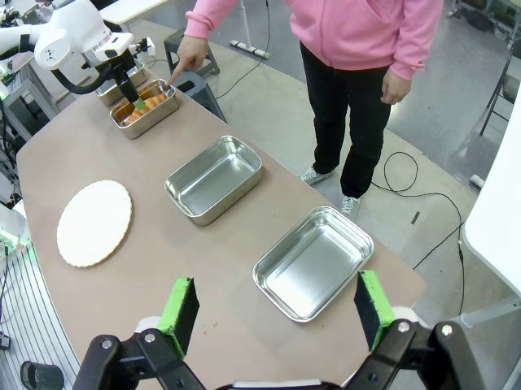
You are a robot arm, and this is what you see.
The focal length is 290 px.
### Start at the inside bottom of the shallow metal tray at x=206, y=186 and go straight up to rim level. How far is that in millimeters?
approximately 50 mm

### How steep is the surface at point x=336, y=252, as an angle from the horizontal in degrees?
approximately 1°

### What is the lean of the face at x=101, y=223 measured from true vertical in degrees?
approximately 89°

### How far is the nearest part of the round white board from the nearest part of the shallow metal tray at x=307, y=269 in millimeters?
approximately 297 mm

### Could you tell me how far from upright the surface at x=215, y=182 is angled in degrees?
approximately 89°

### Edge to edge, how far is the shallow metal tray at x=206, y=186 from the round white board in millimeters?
approximately 98 mm

